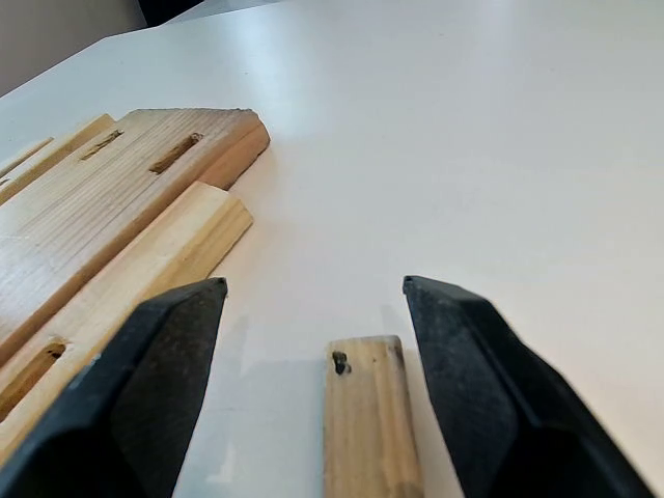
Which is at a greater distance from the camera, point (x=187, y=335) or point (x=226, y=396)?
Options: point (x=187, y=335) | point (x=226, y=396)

point (x=226, y=396)

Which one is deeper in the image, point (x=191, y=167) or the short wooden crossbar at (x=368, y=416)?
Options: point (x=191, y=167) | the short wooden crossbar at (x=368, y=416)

point (x=191, y=167)

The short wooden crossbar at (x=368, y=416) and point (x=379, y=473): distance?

14 mm.

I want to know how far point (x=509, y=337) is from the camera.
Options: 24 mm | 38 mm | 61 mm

61 mm

